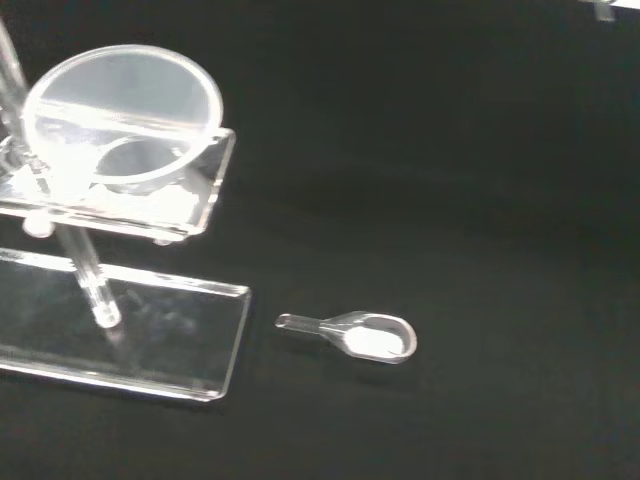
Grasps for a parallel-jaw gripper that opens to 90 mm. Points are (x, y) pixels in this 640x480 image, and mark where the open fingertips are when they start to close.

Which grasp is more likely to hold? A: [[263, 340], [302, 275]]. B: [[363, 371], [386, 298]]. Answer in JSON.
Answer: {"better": "B", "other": "slips"}

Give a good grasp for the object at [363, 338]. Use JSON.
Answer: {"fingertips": [[324, 305], [414, 376]]}

